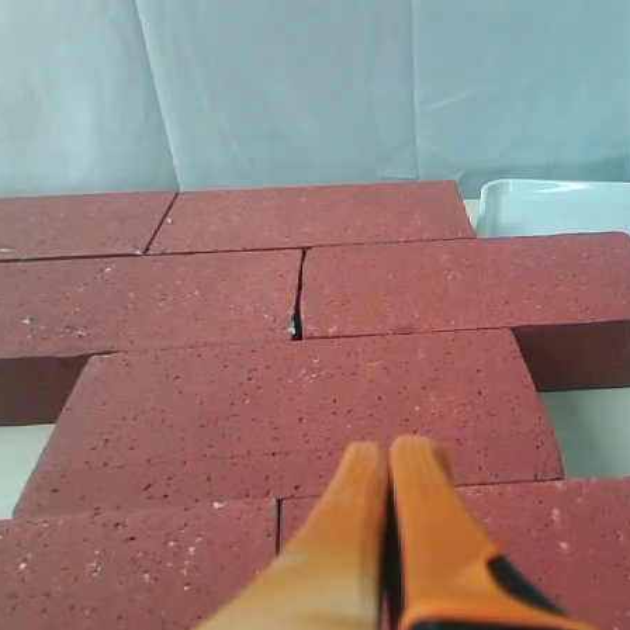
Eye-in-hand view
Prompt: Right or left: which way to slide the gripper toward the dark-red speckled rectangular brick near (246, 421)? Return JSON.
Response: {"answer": "left"}

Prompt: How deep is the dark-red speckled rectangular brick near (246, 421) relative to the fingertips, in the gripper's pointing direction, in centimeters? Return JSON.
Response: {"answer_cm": 19.6}

